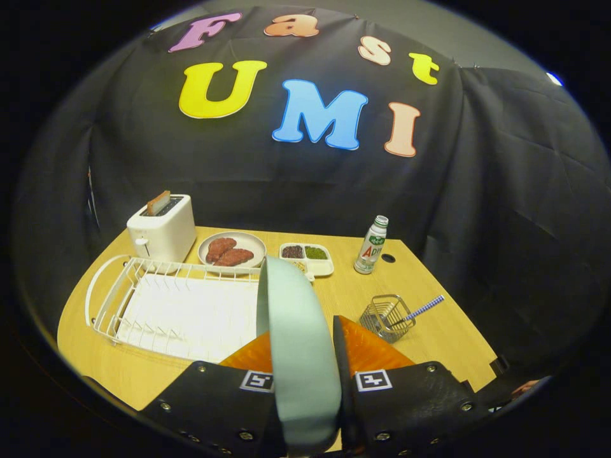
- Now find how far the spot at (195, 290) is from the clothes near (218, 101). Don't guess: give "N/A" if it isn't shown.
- N/A
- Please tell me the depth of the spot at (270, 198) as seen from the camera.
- Approximately 805mm.
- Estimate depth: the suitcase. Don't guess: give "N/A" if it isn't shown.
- N/A
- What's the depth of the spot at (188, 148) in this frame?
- Approximately 628mm.
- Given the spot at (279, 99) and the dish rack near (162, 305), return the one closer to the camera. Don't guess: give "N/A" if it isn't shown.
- The dish rack near (162, 305).
